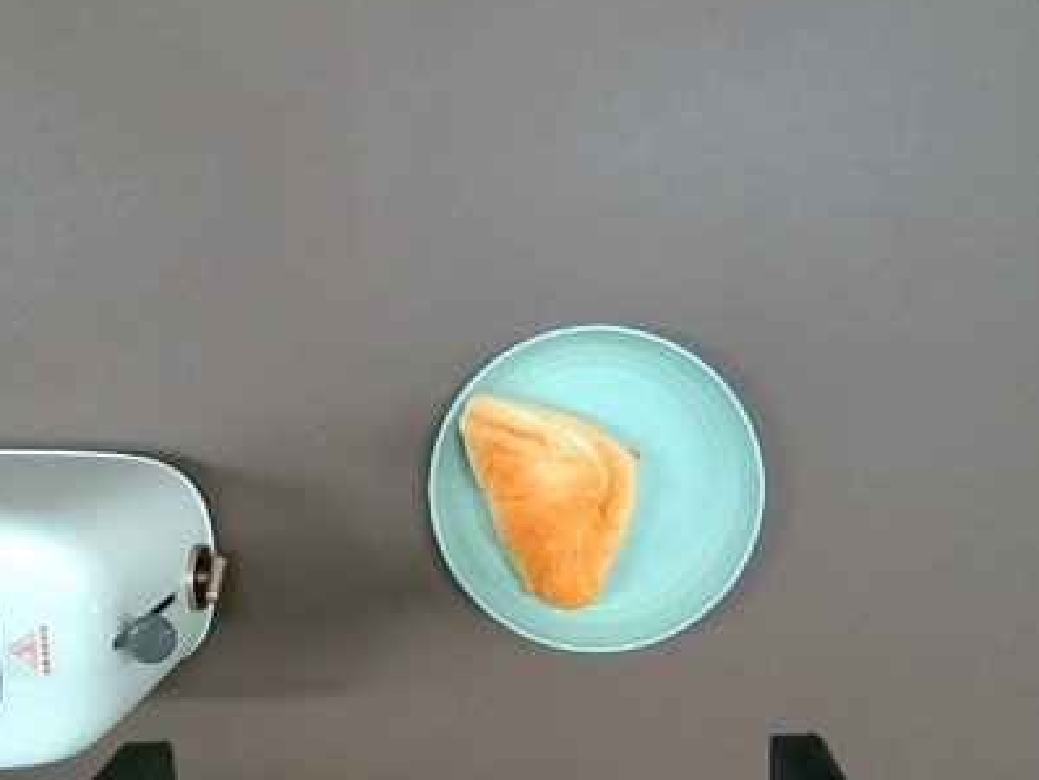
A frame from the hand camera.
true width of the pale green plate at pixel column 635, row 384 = 20.2 cm
